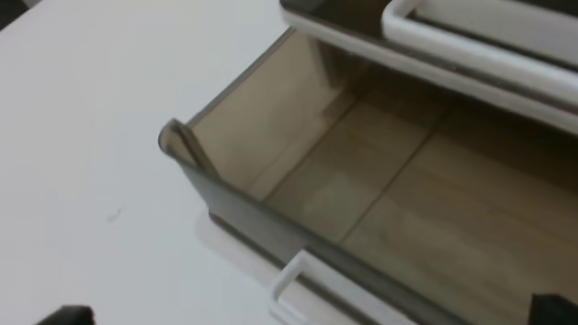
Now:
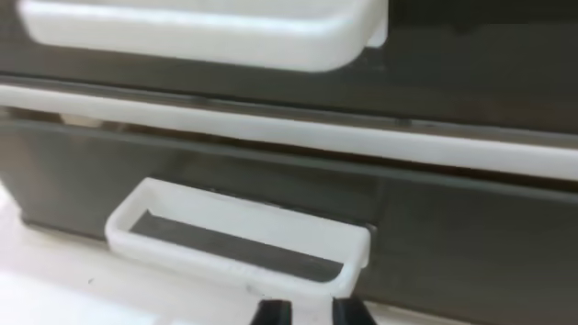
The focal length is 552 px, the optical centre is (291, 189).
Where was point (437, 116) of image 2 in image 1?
out of view
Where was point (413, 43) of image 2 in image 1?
out of view
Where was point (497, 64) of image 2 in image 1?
out of view
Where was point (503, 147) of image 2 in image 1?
out of view
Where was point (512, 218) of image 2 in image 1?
out of view
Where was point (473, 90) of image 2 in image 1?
out of view
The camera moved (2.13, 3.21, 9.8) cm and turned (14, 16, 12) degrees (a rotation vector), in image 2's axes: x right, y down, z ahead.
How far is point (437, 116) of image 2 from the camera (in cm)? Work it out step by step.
Match in image 1: out of view, so can't triangulate
Depth ≈ 18.4 cm
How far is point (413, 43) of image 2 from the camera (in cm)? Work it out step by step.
Match in image 1: out of view, so can't triangulate
Depth ≈ 16.9 cm
